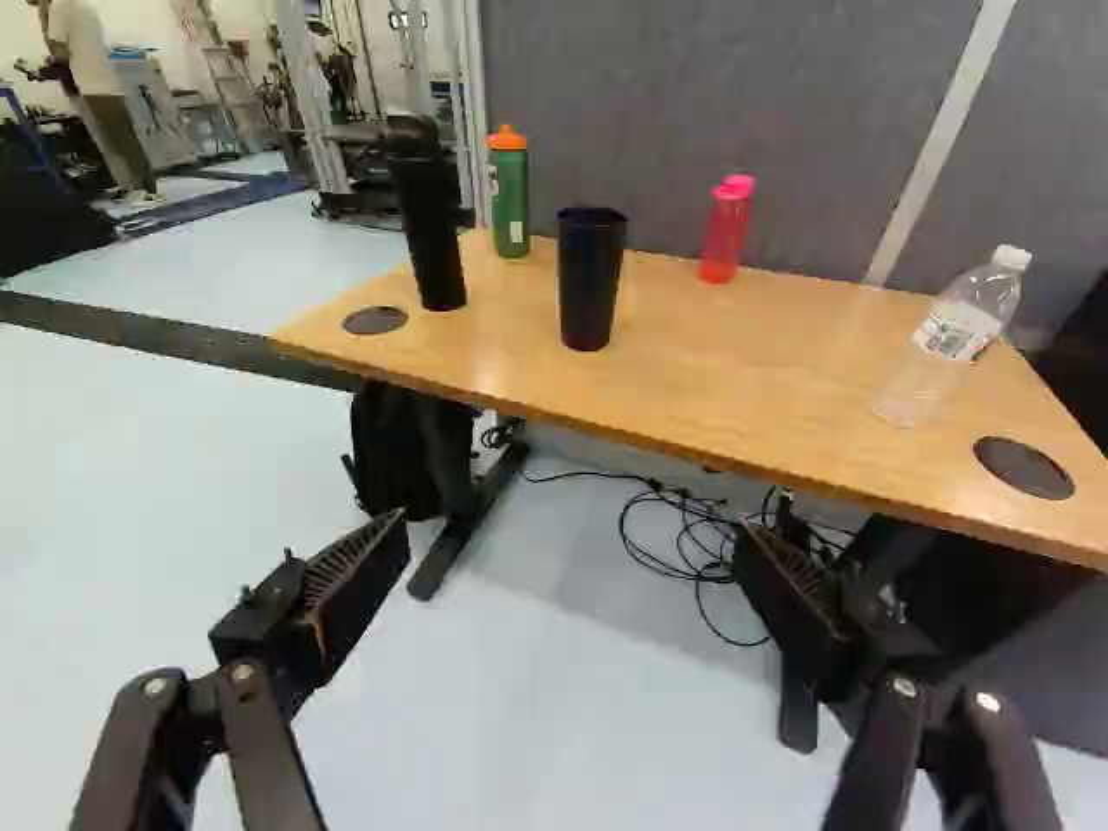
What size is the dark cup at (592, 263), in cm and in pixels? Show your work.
Actual size: about 17.6 cm
Edge pixels: (592, 208), (592, 350)
Size in pixels = 350 - 208 = 142 px
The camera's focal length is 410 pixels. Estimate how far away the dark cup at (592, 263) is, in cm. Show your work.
Distance = focal length * actual size / size in pixels = 410 * 17.6 / 142 = 50.8 cm
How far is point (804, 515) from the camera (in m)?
1.102
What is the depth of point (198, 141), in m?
5.298
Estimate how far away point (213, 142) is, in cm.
549.3
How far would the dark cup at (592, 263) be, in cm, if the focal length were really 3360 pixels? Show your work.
Distance = focal length * actual size / size in pixels = 3360 * 17.6 / 142 = 416.5 cm
